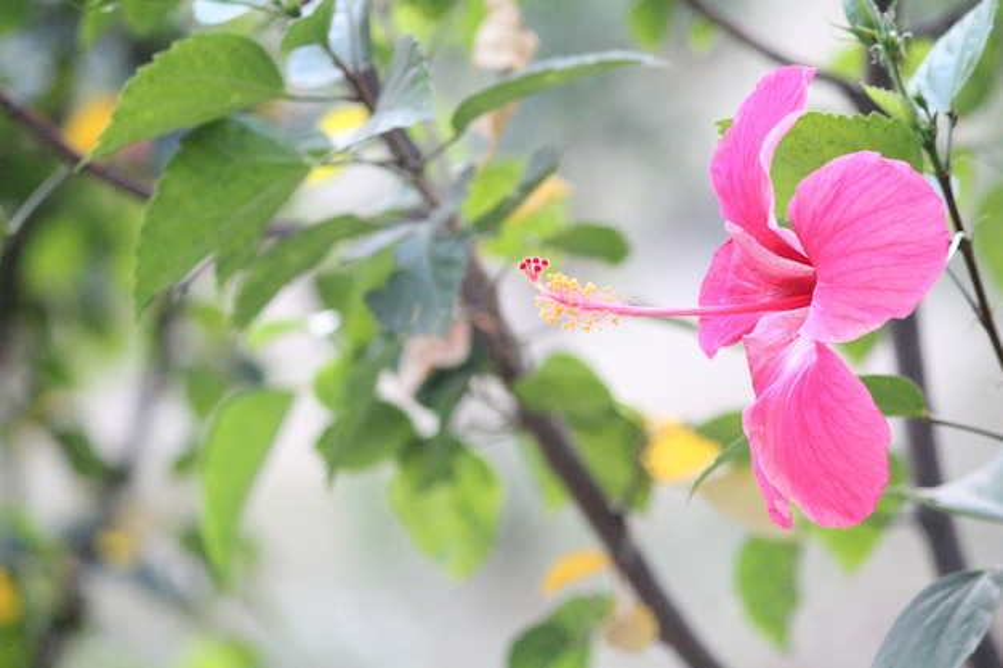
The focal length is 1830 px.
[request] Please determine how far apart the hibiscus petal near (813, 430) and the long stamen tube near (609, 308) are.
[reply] 2.4 inches.
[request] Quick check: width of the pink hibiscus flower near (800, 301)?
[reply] 3.8 inches.
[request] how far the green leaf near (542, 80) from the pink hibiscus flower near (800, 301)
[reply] 5.9 inches.
